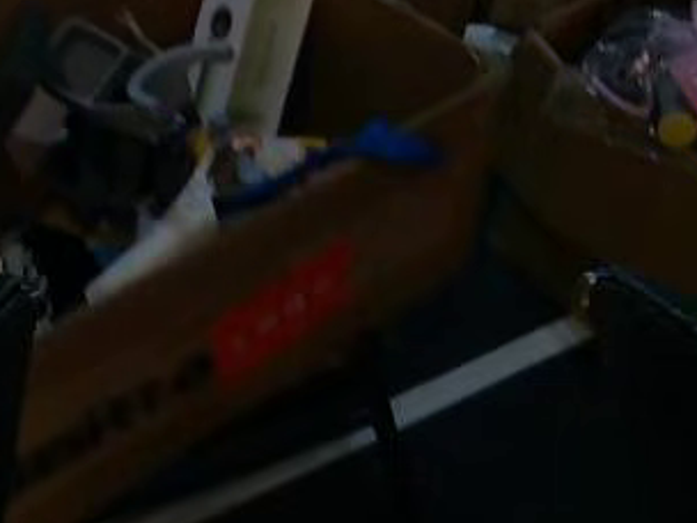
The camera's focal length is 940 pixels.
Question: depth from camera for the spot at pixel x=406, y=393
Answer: 101.6 cm.

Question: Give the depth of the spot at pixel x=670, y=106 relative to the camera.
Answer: 79.5 cm.

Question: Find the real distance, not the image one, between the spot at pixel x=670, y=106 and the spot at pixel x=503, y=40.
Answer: 47.3 cm.

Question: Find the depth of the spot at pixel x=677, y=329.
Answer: 9.6 cm.

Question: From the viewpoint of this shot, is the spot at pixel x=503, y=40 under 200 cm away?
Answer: Yes.

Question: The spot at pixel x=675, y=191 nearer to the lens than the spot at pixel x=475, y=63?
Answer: No.

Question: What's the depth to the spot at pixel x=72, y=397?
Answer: 42.8 cm.

